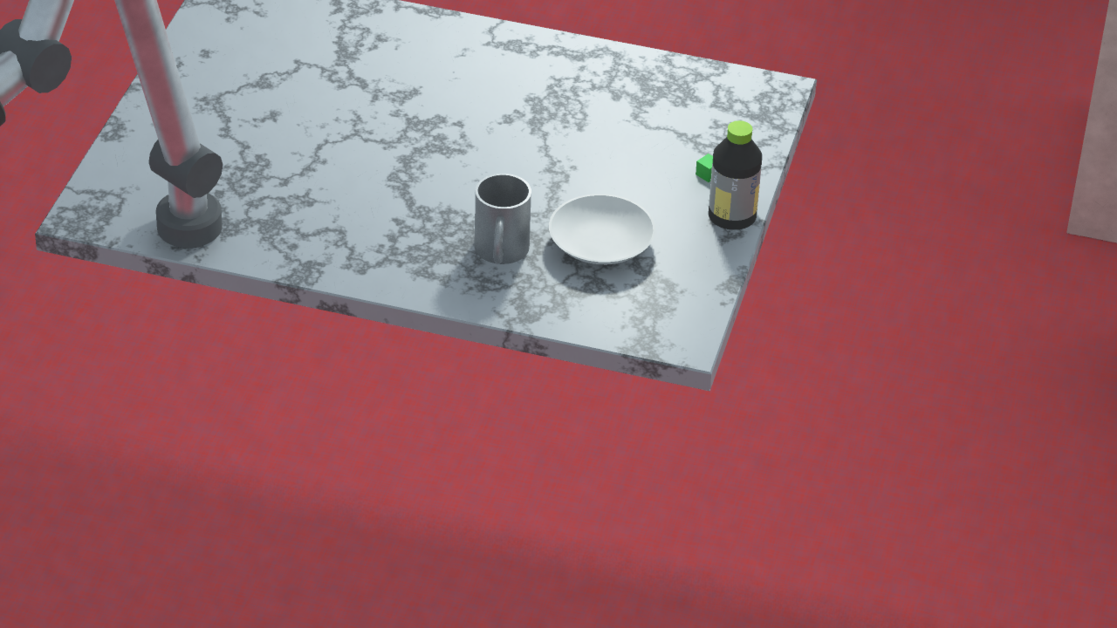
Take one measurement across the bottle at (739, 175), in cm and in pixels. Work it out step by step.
Physical size ≈ 5.8 cm
Endpoints: (711, 173), (759, 177)
Size in pixels = √((759 - 711)² + (177 - 173)²) = 48 px
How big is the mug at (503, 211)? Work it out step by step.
Physical size ≈ 11.0 cm
Endpoints: (503, 174), (503, 263)
Size in pixels = 263 - 174 = 89 px
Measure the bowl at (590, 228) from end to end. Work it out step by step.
Physical size ≈ 12.8 cm
Endpoints: (549, 228), (654, 228)
Size in pixels = 654 - 549 = 105 px
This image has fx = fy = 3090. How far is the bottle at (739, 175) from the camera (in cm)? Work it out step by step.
Depth = focal length × physical size / size in pixels = 3090 × 5.8 / 48 = 373.4 cm
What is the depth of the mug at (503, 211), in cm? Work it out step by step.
Depth = focal length × physical size / size in pixels = 3090 × 11.0 / 89 = 381.9 cm
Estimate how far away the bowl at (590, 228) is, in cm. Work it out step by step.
Depth = focal length × physical size / size in pixels = 3090 × 12.8 / 105 = 376.7 cm
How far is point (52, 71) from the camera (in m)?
3.369
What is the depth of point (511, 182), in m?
3.717
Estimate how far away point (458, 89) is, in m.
3.979
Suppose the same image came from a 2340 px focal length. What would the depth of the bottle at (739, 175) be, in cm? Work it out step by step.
Depth = focal length × physical size / size in pixels = 2340 × 5.8 / 48 = 282.8 cm
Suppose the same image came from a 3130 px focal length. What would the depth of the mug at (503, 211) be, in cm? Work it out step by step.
Depth = focal length × physical size / size in pixels = 3130 × 11.0 / 89 = 386.9 cm
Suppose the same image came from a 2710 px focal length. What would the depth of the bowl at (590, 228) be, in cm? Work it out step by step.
Depth = focal length × physical size / size in pixels = 2710 × 12.8 / 105 = 330.4 cm
